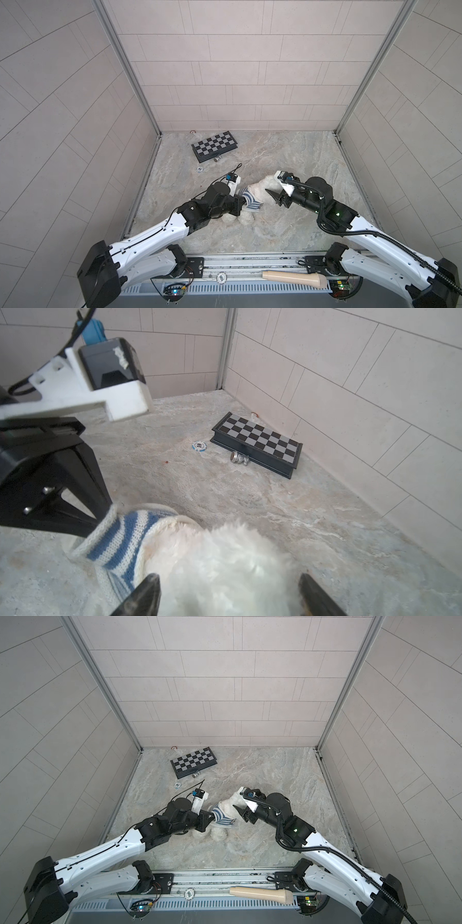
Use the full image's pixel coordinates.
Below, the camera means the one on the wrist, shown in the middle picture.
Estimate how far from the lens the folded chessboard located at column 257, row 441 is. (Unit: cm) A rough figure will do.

That's 55 centimeters.

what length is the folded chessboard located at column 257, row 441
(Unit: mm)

Roughly 249 millimeters at its longest.

